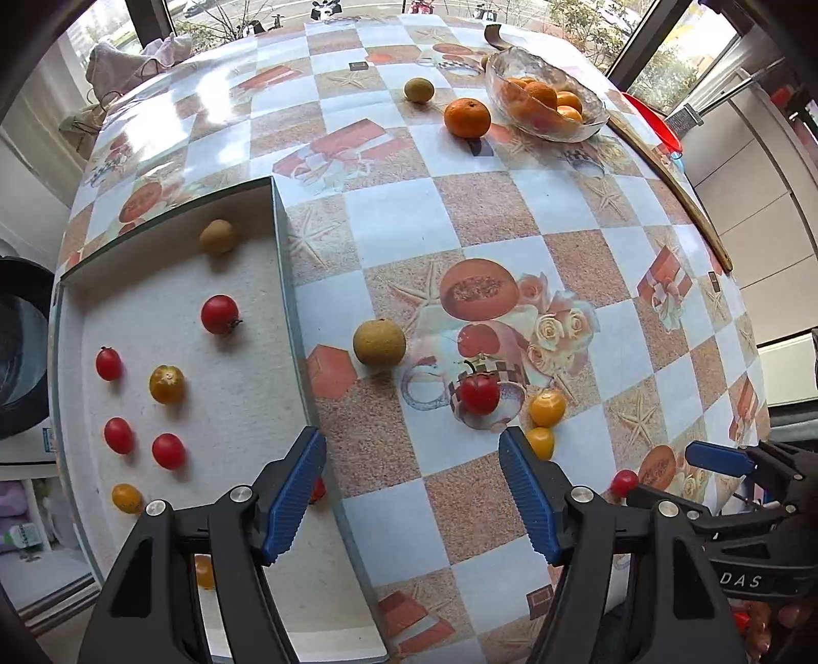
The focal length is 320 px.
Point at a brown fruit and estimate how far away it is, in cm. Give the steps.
Location: (379, 342)
Edge pixels: (353, 342), (405, 342)
Size in the image = 405 - 353 = 52 px
True size ≈ 2.7 cm
Distance = focal length × true size / size in the image = 320 × 2.7 / 52 = 16.6 cm
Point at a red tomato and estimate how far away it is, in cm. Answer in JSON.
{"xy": [168, 450], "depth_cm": 13.1}
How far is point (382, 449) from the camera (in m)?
0.168
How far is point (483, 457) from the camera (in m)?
0.172
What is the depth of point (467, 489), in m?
0.168
